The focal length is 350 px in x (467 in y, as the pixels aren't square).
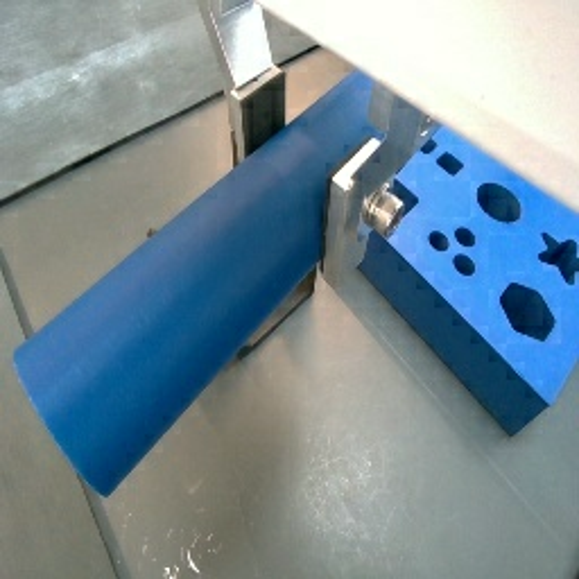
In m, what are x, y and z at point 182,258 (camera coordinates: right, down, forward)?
(-0.029, -0.007, 0.101)

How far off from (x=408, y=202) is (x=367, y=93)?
0.232 metres

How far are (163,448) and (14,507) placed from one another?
0.092 meters

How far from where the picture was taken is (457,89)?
0.201 ft

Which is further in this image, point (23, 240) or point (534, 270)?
point (23, 240)

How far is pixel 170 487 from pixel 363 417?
15.5 cm

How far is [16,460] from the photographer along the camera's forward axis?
23.3cm

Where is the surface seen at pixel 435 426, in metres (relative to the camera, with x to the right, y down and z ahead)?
(0.125, 0.085, 0.289)

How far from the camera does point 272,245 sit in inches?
4.39

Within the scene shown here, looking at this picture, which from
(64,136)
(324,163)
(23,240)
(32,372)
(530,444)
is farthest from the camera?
(64,136)

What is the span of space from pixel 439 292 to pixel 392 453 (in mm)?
105

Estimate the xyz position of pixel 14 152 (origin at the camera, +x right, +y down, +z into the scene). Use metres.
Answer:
(-0.292, -0.112, 0.381)

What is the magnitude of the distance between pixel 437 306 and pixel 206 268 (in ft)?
0.810

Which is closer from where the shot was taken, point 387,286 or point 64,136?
point 387,286

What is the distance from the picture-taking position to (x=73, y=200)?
388mm

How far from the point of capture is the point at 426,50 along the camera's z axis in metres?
0.064

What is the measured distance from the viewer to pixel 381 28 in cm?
7.0

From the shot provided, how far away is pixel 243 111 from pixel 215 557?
0.723 feet

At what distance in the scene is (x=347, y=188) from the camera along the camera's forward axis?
4.12 inches

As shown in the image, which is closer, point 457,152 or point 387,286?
point 387,286

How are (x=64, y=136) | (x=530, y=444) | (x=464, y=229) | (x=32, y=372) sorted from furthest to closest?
(x=64, y=136), (x=464, y=229), (x=530, y=444), (x=32, y=372)

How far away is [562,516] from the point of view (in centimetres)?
26.1

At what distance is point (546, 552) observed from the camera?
0.249 metres
